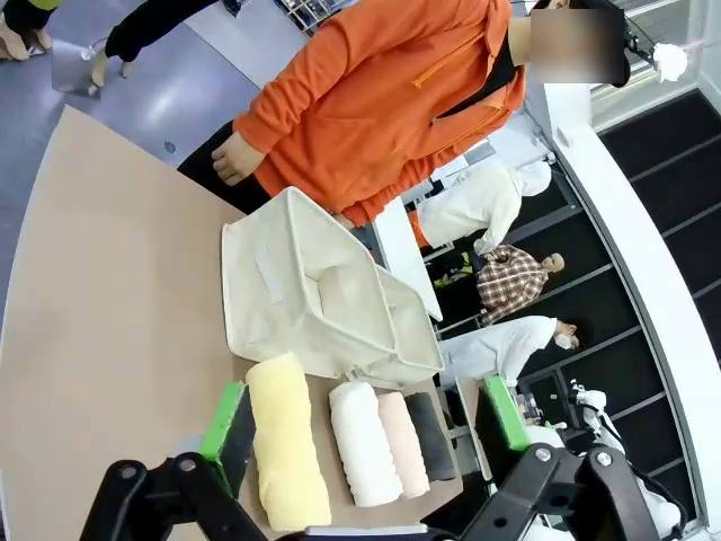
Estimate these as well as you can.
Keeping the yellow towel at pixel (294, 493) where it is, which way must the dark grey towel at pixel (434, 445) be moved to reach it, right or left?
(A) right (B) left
(B) left
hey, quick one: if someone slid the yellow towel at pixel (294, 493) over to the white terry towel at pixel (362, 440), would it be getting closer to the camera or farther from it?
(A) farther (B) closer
(A) farther
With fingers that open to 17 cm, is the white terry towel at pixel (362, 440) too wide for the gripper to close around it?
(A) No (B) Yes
(A) No
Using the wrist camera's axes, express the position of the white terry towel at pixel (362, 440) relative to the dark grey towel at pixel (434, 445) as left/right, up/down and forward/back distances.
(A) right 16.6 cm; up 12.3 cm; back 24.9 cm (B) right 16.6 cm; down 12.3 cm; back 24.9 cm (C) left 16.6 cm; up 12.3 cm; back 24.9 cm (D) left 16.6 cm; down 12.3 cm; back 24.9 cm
(C) left 16.6 cm; up 12.3 cm; back 24.9 cm
